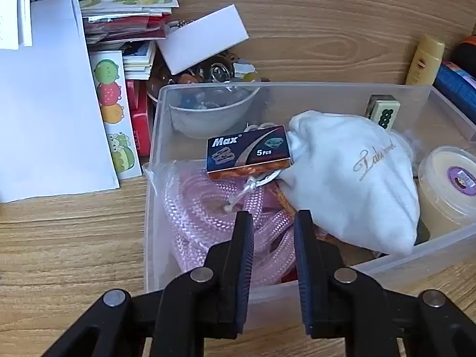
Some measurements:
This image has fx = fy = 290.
Input: With x growing to the right, is centre_x minus the white pouch's x less than zero?
Output: yes
Input: If the camera swivels sideways, in which direction, left or right, does the white pouch get centred before it is lost?
Output: right
